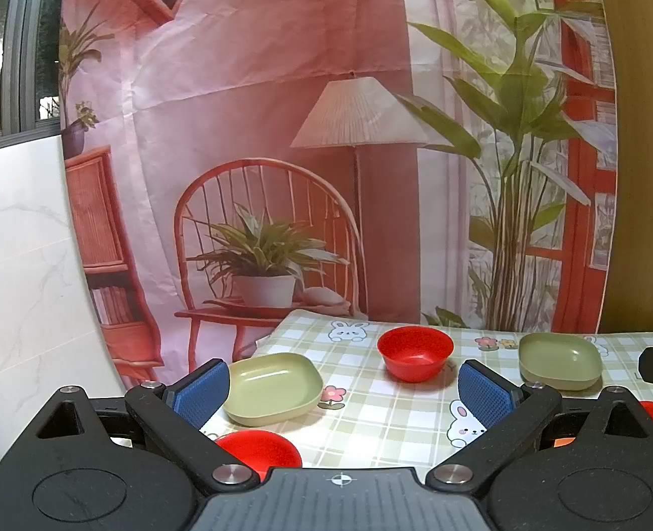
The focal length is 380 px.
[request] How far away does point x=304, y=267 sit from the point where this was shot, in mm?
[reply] 787 mm from the camera.
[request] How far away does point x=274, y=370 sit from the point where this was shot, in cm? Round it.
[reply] Maybe 58 cm.
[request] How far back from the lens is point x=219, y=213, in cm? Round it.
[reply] Approximately 76 cm.
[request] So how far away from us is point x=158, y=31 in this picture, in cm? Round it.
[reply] The camera is 63 cm from point x=158, y=31.
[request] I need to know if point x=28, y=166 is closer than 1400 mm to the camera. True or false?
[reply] True.
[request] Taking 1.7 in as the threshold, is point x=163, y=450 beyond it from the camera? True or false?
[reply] True.
